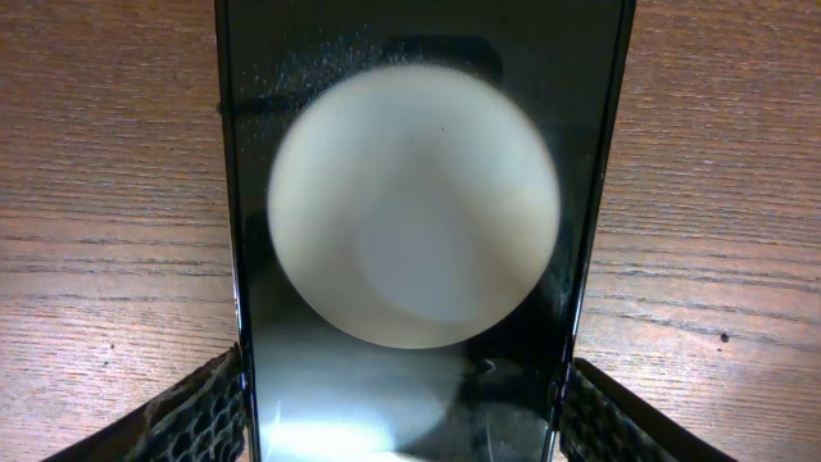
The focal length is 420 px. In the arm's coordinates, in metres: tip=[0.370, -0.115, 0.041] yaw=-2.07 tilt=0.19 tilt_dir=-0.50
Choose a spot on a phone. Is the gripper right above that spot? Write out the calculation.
Phone: pixel (352, 398)
Where the gripper would land: (407, 373)
Offset right in the picture: about -0.012 m
Offset up in the picture: about -0.007 m
Picture right, in the arm's axes = (cos(yaw), sin(yaw)) = (cos(-2.07), sin(-2.07)) = (-0.479, -0.878)
Picture up, in the arm's axes = (-sin(yaw), cos(yaw)) = (0.878, -0.479)
Move = offset right * picture right + offset up * picture up = -0.012 * (-0.479, -0.878) + (-0.007) * (0.878, -0.479) = (0.000, 0.014) m
New position = tip + move = (0.370, -0.115) + (0.000, 0.014) = (0.370, -0.101) m
Distance to move = sqrt(0.000^2 + 0.014^2) = 0.014 m
Lined up (within 0.02 m)? 0.014 < 0.02, so yes
